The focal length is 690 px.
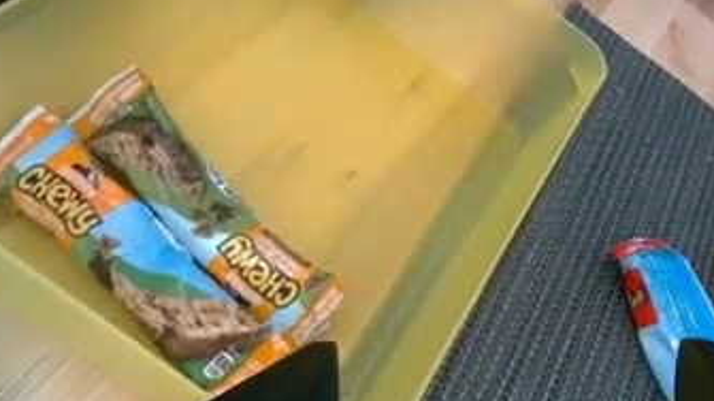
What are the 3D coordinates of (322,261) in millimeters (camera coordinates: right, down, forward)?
(-14, 27, 309)

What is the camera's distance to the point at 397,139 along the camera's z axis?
360mm

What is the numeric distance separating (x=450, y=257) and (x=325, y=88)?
10.8 centimetres

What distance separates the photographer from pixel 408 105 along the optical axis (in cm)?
37.5

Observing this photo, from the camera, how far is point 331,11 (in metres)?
0.39

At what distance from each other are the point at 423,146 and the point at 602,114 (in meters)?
0.14

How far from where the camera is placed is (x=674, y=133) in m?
0.44

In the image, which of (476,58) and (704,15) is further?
(704,15)

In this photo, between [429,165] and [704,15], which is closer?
[429,165]

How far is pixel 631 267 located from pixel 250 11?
0.780 feet

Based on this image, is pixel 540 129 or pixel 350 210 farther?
pixel 540 129

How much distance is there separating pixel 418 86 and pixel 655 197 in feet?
0.52

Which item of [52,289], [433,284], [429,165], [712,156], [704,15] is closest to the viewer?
[52,289]

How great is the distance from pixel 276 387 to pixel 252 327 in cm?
17.7

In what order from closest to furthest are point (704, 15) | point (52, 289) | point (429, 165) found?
point (52, 289) → point (429, 165) → point (704, 15)

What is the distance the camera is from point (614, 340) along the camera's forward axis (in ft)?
1.10

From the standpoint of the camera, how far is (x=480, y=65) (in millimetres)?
384

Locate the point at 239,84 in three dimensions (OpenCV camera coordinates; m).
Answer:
(-0.054, -0.055, 0.346)

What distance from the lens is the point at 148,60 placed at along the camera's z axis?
33.1 cm

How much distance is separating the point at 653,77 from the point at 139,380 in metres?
0.38

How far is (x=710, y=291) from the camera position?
0.38 metres

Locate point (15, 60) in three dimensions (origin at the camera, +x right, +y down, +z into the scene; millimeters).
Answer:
(-118, -48, 264)

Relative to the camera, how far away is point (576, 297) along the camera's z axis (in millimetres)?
343
